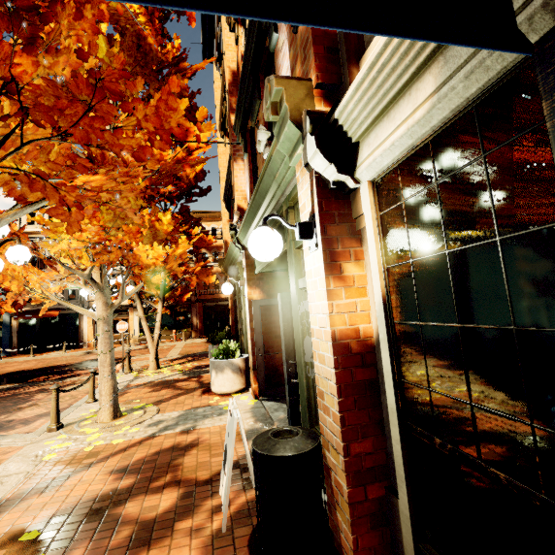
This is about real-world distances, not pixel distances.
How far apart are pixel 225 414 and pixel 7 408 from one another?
7196mm

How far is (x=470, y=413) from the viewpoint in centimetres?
170

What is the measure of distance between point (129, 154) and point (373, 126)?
167cm

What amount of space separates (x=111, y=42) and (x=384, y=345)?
782 cm

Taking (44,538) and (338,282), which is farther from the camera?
(44,538)

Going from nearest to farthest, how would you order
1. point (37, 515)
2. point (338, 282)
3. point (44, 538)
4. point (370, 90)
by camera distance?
point (370, 90) < point (338, 282) < point (44, 538) < point (37, 515)

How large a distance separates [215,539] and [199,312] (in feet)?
89.0

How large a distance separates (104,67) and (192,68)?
22.1 feet

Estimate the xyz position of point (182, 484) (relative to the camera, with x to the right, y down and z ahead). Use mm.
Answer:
(-1176, 2570, 3963)

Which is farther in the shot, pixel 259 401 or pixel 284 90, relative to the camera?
pixel 259 401

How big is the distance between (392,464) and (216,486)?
94.0 inches

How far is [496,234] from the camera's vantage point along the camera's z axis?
145 centimetres

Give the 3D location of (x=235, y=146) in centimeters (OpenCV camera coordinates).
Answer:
(-106, -330, 769)

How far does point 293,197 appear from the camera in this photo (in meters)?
3.85

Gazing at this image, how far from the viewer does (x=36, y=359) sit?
21580 millimetres

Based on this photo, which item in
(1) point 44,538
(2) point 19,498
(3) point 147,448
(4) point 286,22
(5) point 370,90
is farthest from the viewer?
(3) point 147,448

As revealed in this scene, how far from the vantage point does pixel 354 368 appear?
2.56 metres

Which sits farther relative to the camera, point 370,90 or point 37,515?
point 37,515

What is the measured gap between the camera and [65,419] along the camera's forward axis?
6.94 m

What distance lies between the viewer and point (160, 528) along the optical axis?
321 centimetres

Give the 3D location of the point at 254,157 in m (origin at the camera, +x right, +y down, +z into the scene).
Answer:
(-0.51, -2.71, 6.91)

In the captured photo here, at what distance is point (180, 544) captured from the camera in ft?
9.69

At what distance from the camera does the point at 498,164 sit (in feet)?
4.66
